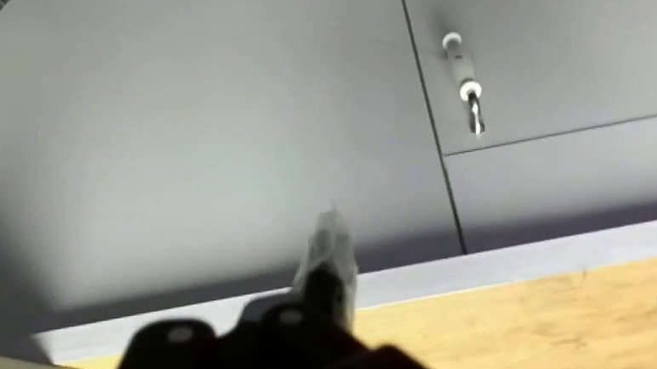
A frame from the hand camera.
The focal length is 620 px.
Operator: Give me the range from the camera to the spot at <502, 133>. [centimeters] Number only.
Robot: 45.7
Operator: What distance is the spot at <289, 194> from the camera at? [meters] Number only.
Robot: 0.458
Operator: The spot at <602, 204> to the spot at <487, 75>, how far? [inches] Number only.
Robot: 6.6
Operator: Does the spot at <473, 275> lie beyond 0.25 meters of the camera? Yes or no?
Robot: Yes
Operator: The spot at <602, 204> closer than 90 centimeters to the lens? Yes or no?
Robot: Yes
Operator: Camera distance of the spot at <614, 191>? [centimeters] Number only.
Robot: 39.5
